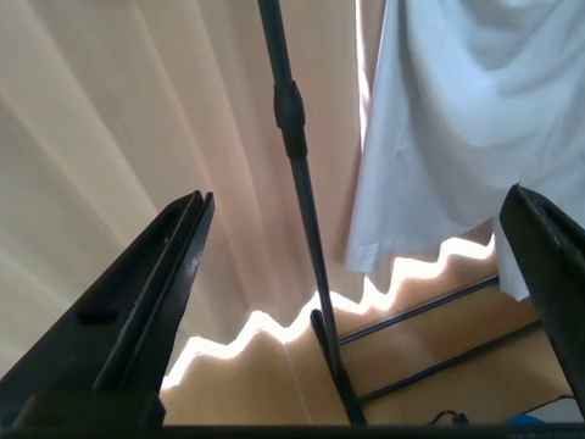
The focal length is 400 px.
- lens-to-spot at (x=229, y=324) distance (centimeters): 106.7
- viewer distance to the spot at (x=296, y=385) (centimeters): 103.4
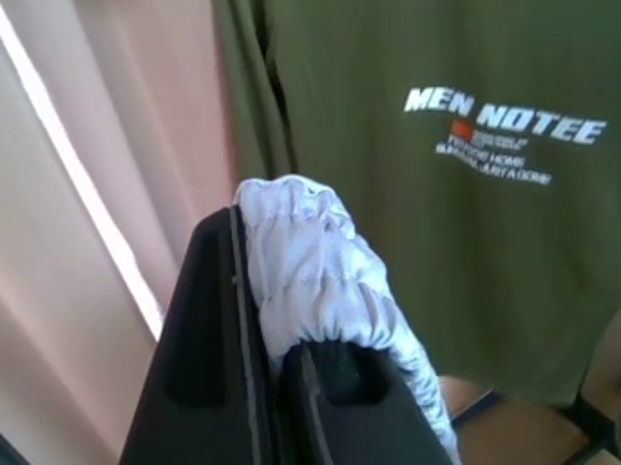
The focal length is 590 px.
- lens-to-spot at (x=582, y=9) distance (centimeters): 39.9
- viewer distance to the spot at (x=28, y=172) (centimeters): 45.8
